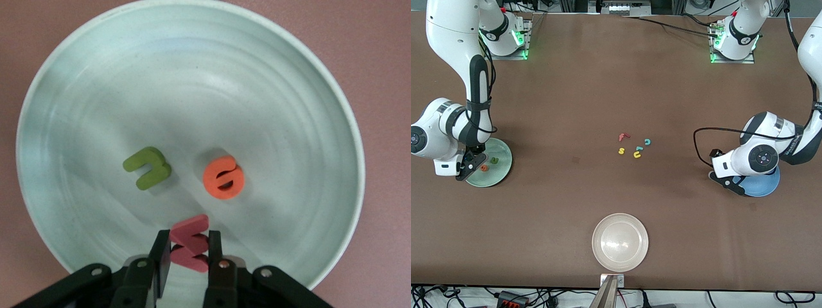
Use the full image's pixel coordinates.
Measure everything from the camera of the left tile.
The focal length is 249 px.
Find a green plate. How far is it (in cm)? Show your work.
Pixel: (308, 96)
Edges: (18, 127), (363, 151)
Apparent size = √((363 - 18)² + (151 - 127)²) = 346 px
Physical size ≈ 18.6 cm
Distance from the camera = focal length · physical size / apparent size = 249 · 18.6 / 346 = 13.4 cm
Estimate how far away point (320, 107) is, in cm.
13.1
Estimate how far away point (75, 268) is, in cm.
16.7
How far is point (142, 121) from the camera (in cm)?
15.5
